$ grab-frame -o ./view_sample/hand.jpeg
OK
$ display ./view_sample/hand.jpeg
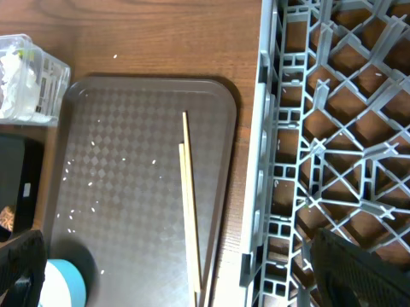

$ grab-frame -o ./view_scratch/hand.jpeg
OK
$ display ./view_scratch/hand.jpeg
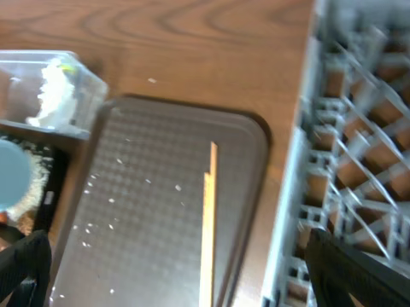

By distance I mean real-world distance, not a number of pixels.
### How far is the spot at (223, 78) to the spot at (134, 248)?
~293 millimeters

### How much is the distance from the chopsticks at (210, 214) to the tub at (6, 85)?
~563 millimeters

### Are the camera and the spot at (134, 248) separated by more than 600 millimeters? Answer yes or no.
no

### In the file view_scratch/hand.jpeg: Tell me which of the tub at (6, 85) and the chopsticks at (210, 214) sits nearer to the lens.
the chopsticks

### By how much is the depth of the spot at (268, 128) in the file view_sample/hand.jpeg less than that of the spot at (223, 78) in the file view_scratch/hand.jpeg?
129 millimeters

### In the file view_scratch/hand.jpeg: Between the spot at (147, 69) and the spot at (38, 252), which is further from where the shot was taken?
the spot at (147, 69)

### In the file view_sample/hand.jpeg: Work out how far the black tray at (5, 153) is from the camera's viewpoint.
~506 millimeters

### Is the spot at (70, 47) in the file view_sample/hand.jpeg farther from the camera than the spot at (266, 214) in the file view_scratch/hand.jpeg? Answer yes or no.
yes

